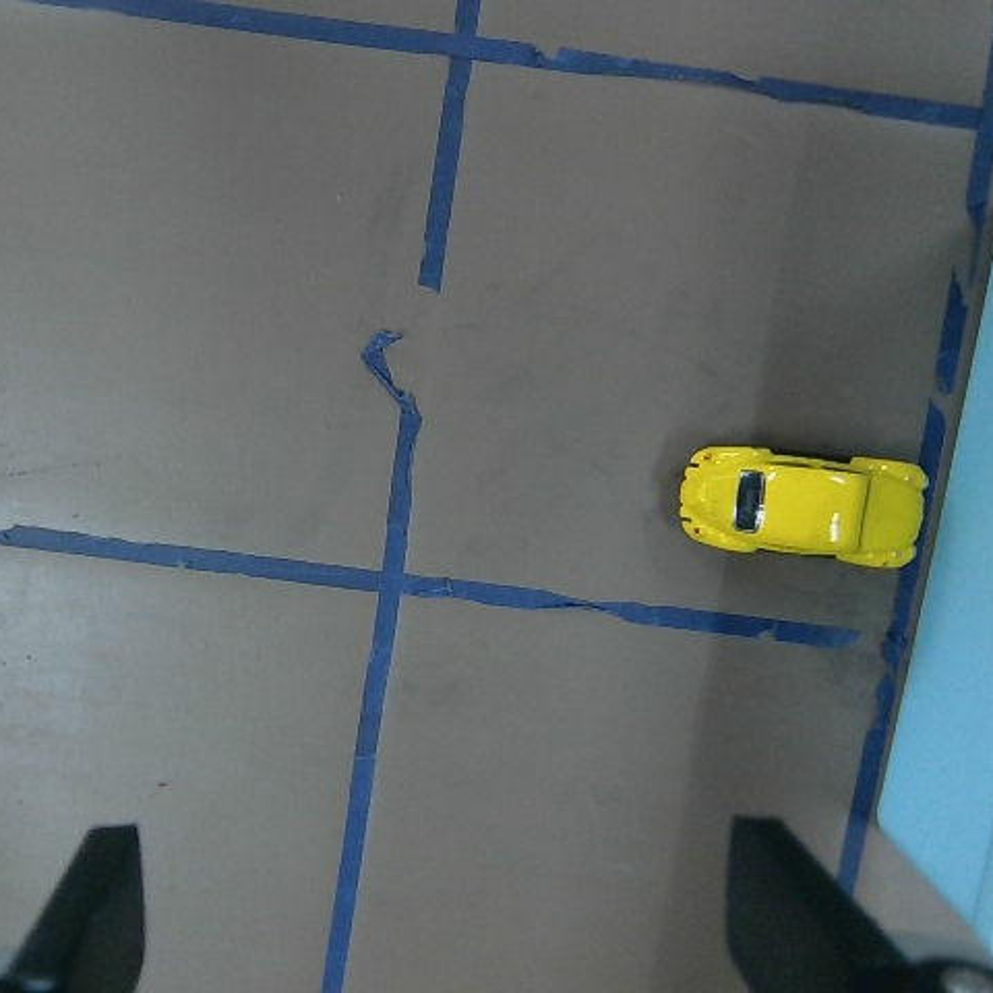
* **the car long side (millimetres):** 104
* **grip width for the car (millimetres):** 41
* **depth reading for the car (millimetres):** 403
